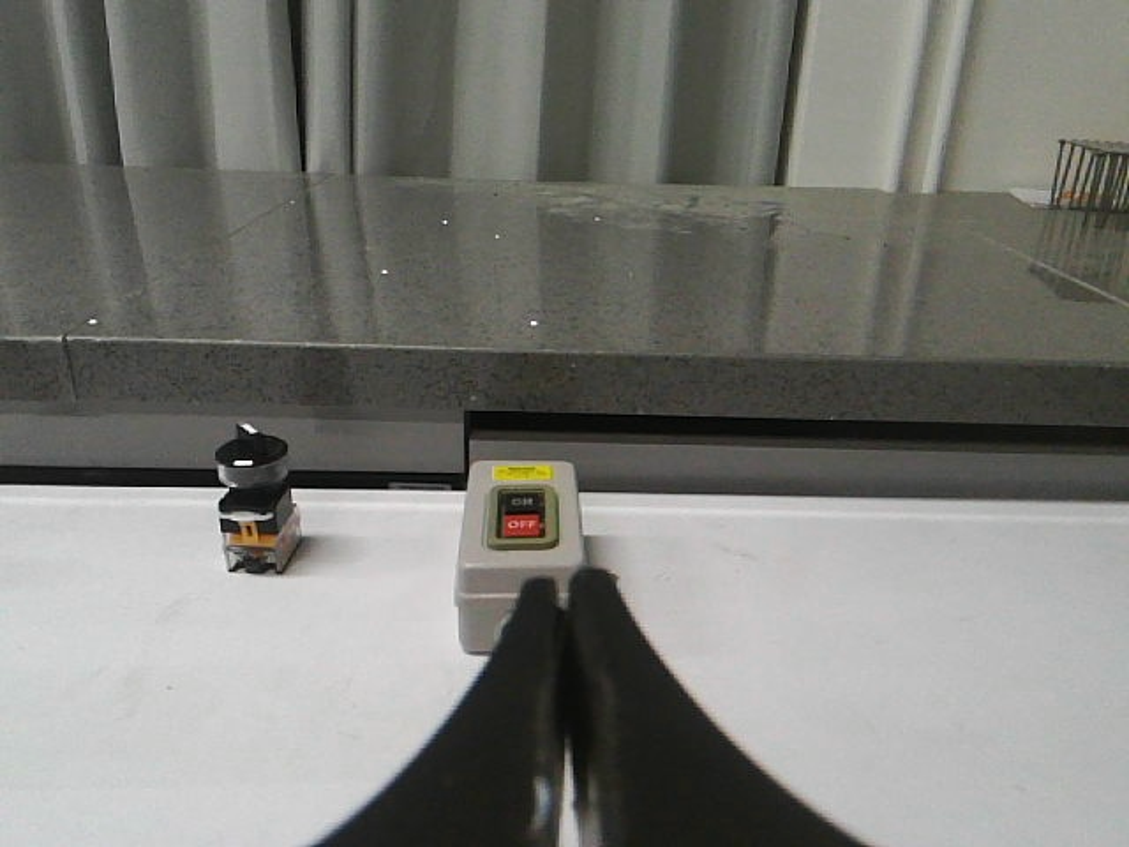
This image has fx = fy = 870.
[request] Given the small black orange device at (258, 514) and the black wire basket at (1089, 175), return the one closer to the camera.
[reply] the small black orange device
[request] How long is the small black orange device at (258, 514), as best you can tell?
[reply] 7.6 centimeters
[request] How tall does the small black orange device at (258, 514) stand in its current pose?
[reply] 6.7 centimeters
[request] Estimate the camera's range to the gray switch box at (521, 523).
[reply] 40.9 centimeters
